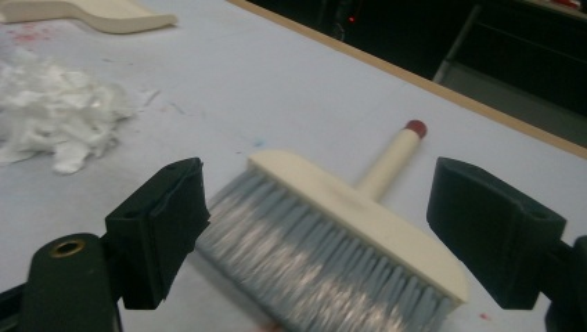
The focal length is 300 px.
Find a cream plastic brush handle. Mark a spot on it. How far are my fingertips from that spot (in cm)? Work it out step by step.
Where the fingertips would meet: at (316, 183), depth: about 11.2 cm
Cream plastic brush handle: at (374, 184), depth: about 25.1 cm
Ahead = object depth - fingertip depth = 25.1 - 11.2 = 13.9 cm
Right of the fingertips: about 5.9 cm
Down from the fingertips: about 0.9 cm
Straight-line distance = sqrt(ahead^2 + right^2 + down^2) = sqrt(13.9^2 + 5.9^2 + 0.9^2) = 15.1 cm
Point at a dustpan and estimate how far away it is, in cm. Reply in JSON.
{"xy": [134, 18], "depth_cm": 36.8}
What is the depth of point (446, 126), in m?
0.351
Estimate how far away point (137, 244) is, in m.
0.064
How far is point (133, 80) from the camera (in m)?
0.300
